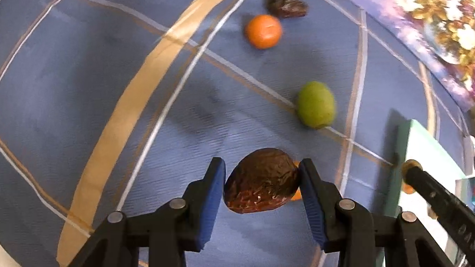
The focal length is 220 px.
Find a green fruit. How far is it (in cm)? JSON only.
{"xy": [316, 104], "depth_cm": 20.3}
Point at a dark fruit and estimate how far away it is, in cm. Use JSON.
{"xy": [287, 6], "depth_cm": 25.4}
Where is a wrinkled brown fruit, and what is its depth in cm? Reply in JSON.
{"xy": [261, 182], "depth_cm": 10.1}
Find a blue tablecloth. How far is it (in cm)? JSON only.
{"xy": [91, 55], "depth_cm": 16.8}
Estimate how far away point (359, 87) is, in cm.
27.6
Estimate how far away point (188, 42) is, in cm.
21.1
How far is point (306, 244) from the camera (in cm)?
17.7
